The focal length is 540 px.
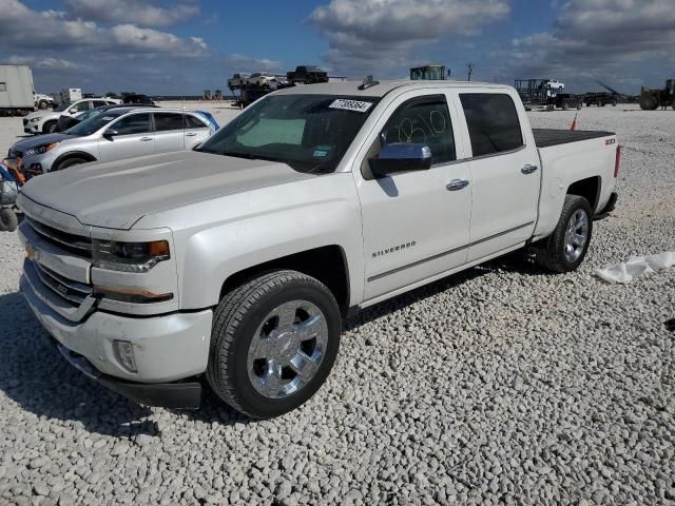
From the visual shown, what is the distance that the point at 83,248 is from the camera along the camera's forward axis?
2.70 meters

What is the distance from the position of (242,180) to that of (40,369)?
2044 millimetres

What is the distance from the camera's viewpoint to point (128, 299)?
2592 mm

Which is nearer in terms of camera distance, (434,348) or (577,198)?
(434,348)

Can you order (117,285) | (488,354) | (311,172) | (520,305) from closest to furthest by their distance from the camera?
(117,285) → (311,172) → (488,354) → (520,305)

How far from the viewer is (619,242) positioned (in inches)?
263

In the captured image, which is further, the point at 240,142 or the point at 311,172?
the point at 240,142

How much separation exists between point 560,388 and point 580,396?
5.4 inches

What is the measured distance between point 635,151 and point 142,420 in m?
16.4

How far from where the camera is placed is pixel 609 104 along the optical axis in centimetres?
5397

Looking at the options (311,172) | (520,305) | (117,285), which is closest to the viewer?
(117,285)

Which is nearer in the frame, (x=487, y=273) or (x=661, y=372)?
(x=661, y=372)

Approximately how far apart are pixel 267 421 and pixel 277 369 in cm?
34

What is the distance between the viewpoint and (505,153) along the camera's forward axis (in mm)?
4492

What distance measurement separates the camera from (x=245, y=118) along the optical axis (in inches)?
174

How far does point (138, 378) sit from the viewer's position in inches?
105

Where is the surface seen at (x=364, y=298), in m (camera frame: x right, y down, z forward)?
(0.18, 0.30, 3.56)

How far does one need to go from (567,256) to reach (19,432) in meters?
4.96

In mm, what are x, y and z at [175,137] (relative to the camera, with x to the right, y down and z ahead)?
(-3515, -2507, 11695)

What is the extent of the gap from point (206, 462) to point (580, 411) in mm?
2209

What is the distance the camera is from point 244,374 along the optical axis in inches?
114

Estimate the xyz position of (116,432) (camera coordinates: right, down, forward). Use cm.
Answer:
(-128, 104, 311)

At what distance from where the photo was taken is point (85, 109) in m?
25.1
